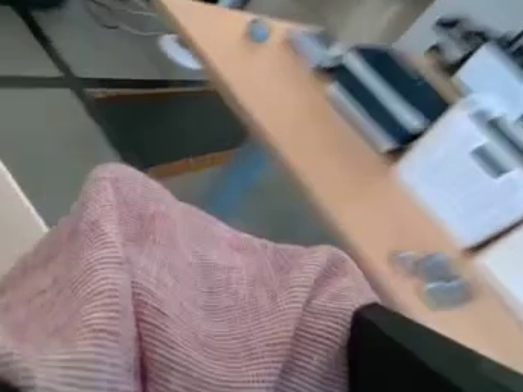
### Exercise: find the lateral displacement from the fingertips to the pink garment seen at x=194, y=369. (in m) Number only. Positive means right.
-0.010

